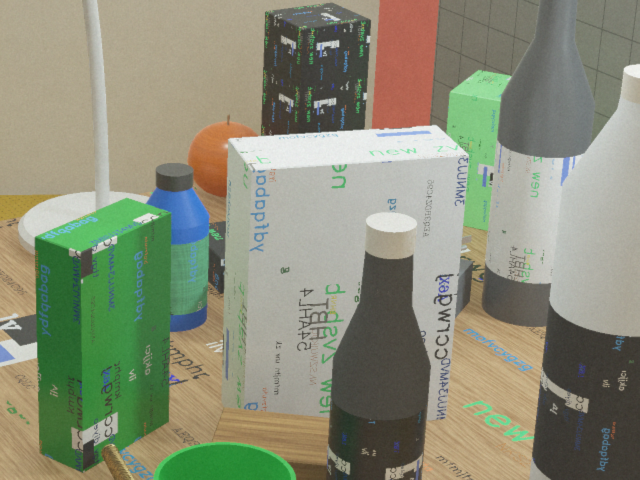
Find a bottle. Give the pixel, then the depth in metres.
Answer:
[381,366], 0.986 metres

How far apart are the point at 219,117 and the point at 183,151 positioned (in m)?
0.117

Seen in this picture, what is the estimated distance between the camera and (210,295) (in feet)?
4.628

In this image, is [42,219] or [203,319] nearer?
[203,319]

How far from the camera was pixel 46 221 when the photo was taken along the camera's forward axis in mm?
1494

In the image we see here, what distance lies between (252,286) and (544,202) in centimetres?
30.8

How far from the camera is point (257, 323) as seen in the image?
3.782 ft

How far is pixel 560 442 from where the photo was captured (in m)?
1.071

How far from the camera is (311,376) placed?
1.183 m

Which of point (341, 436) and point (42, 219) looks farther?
point (42, 219)

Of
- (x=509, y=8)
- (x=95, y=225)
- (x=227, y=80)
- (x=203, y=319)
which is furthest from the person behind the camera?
(x=227, y=80)

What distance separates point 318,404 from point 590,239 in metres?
0.273

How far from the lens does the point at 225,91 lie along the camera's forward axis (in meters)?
3.828

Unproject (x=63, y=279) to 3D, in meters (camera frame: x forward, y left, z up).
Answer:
(1.092, 0.168, -0.026)

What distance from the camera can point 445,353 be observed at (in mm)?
1211

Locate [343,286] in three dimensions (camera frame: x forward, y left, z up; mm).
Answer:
(1162, -16, -32)

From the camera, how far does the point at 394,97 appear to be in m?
2.705

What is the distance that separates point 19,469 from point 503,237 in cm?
45.0
